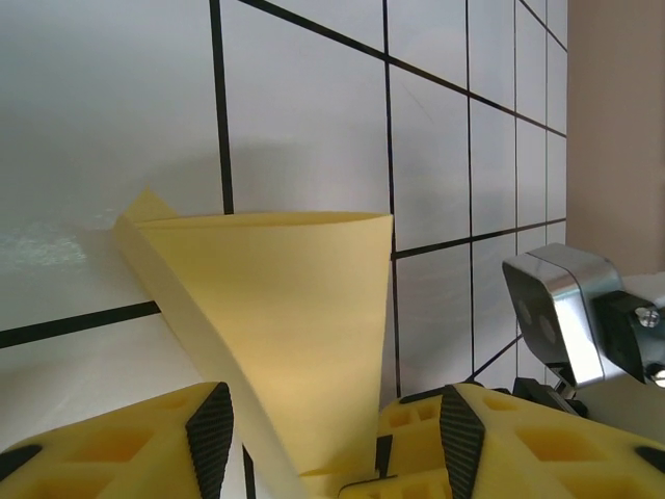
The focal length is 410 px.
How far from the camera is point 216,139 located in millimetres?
134

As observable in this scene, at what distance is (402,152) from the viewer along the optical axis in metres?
0.219

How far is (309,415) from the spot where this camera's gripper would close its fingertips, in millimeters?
42

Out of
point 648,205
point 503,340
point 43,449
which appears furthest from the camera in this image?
point 648,205

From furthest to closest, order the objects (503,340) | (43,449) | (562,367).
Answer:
(503,340) > (562,367) > (43,449)

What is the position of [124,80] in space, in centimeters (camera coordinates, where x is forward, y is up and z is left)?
(11.2, 4.7, 5.7)

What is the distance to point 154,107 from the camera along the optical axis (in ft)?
0.388

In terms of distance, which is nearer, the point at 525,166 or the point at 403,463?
the point at 403,463

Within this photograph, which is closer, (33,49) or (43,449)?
(43,449)

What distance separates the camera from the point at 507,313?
0.354 metres

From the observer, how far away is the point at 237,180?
0.141 m

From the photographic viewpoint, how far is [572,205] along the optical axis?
0.553 metres

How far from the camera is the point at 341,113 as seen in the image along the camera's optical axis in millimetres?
180

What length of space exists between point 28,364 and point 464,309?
25.1 cm

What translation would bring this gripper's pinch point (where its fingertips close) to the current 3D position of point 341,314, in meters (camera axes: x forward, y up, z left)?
(0.029, 0.016, -0.002)

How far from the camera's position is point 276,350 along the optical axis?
0.122 meters

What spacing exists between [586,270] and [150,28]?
0.512ft

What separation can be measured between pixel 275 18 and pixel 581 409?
19.9 cm

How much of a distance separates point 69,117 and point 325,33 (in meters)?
0.111

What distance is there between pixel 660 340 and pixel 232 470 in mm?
145

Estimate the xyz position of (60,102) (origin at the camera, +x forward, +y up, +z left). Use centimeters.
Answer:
(10.1, 3.7, 6.7)

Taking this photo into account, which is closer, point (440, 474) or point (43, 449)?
point (43, 449)

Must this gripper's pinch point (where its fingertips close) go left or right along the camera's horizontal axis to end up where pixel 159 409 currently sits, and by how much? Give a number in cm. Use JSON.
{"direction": "left", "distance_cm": 3.4}

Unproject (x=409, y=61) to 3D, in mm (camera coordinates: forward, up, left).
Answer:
(222, 103, -43)

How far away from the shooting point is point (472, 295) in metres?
0.295

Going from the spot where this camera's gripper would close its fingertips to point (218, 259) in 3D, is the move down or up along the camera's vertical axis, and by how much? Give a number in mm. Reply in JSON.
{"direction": "up", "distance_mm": 32}

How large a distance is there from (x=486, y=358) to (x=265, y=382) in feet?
0.808
